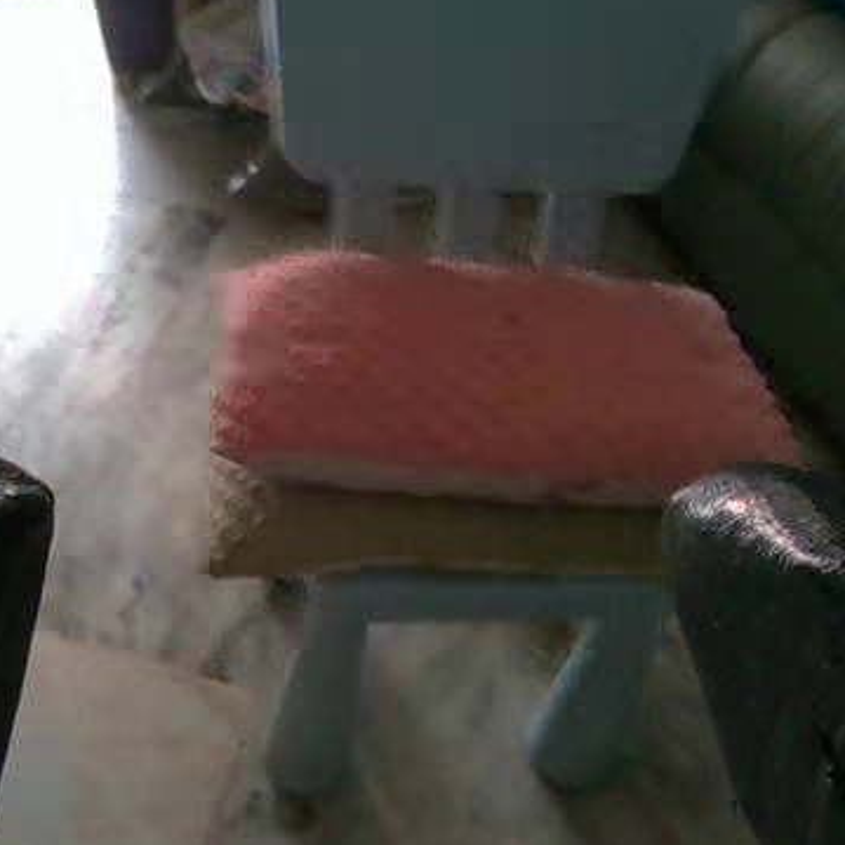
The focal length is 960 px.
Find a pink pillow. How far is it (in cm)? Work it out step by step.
Position in the image: (370, 373)
Edge pixels: (218, 360), (772, 402)
Size in pixels = √((772 - 218)² + (402 - 360)²) = 556 px
Real size ≈ 40.9 cm
Depth = focal length · real size / size in pixels = 960 · 40.9 / 556 = 70.6 cm
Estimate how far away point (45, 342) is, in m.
1.349
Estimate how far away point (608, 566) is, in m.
0.687
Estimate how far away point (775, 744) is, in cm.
8.0
